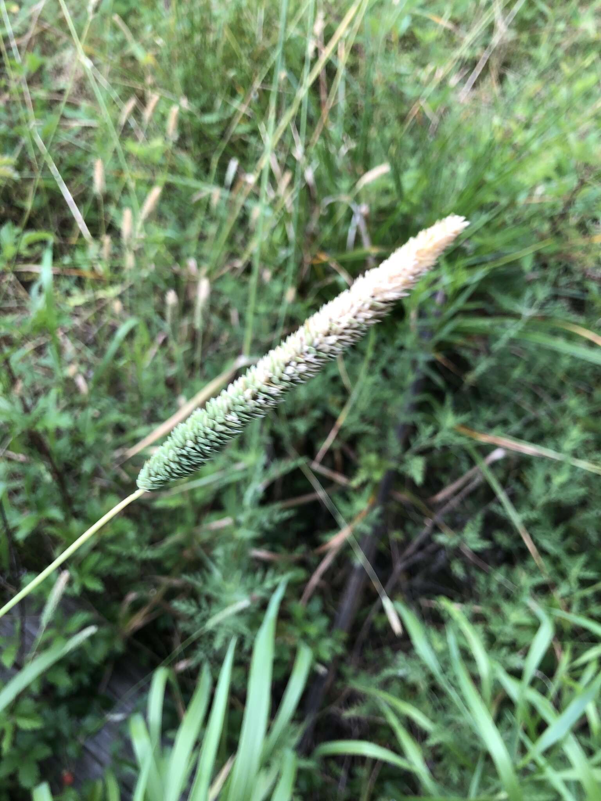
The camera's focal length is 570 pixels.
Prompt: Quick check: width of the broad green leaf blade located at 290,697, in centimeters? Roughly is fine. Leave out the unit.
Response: 1

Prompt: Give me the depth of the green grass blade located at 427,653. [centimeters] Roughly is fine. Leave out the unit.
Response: 36

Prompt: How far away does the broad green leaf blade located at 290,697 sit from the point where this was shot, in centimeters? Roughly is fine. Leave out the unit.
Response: 31

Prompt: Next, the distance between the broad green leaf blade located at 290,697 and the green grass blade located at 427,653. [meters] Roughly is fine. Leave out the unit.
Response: 0.10

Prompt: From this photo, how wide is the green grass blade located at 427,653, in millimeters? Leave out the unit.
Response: 10

